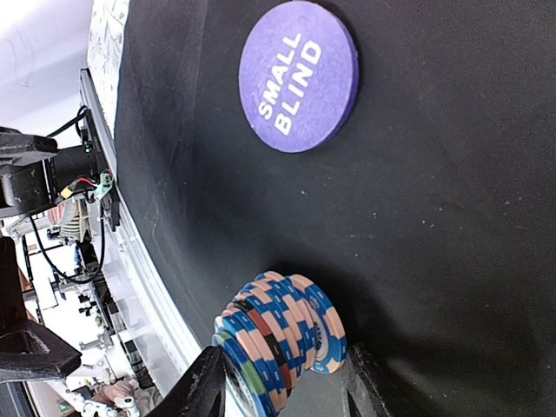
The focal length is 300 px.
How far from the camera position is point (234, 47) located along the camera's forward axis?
0.100 m

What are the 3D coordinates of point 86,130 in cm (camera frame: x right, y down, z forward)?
(-28.7, -11.3, 36.6)

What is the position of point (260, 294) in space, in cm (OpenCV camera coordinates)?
(-0.6, 2.8, 9.1)

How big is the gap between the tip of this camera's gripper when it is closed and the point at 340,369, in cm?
2.4

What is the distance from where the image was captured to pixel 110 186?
29.9cm

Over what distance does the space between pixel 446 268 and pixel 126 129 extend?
251 mm

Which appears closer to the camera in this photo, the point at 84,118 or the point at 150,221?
the point at 150,221

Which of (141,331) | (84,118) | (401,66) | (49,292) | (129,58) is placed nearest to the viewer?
(401,66)

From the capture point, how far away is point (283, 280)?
0.099 m

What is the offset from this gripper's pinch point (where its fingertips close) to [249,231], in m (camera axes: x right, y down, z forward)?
(-0.014, -0.042, 0.027)

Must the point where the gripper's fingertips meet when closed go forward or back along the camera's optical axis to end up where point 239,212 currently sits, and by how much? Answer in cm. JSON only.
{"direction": "forward", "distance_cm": 3.0}

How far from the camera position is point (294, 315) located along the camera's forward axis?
85 mm

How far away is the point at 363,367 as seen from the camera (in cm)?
7.5

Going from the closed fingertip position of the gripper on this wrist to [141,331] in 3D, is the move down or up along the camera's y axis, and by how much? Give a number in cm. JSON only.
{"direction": "down", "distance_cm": 15.7}

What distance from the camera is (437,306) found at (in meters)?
0.067

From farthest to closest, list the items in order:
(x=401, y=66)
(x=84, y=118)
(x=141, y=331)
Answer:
(x=141, y=331) > (x=84, y=118) > (x=401, y=66)

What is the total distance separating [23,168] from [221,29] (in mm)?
308

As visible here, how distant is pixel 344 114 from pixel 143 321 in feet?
1.349

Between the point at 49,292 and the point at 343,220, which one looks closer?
the point at 343,220

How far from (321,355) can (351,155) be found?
6.4cm

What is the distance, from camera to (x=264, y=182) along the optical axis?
106mm

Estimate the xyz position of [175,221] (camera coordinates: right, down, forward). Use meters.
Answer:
(-0.065, 0.009, 0.178)

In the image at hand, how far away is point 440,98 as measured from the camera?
0.182 feet

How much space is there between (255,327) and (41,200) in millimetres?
348

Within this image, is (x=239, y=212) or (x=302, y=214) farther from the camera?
(x=239, y=212)

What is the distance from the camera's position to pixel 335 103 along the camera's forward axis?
7.3 centimetres

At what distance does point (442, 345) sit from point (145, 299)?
1.061 feet
